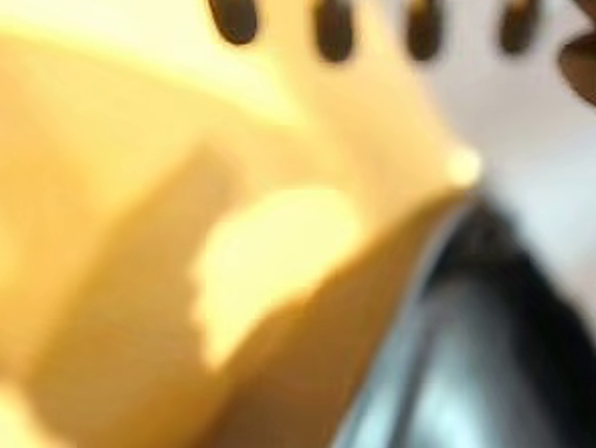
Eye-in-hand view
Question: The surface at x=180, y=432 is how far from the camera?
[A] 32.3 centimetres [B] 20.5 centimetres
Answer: [B] 20.5 centimetres

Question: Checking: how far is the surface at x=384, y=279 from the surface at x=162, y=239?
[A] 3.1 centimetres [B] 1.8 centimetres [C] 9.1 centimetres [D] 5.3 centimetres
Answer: [C] 9.1 centimetres

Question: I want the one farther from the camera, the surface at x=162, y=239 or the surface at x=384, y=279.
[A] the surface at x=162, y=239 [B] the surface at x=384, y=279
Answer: [A] the surface at x=162, y=239

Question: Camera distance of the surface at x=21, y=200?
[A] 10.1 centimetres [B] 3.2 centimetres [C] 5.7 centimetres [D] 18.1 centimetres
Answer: [D] 18.1 centimetres

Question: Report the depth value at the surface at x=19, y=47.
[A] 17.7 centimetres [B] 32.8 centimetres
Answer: [A] 17.7 centimetres

